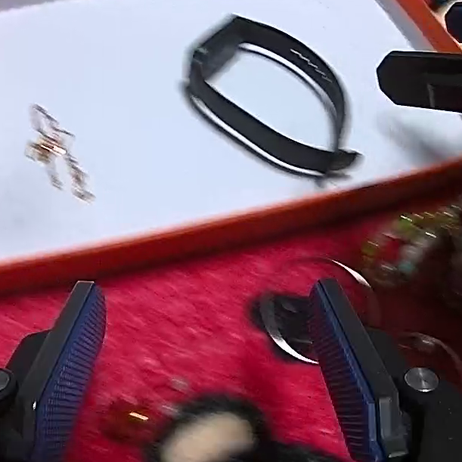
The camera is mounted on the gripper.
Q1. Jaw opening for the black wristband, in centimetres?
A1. 9.6 centimetres

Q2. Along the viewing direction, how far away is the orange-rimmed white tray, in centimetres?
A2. 26.0 centimetres

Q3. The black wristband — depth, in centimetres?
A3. 20.9 centimetres

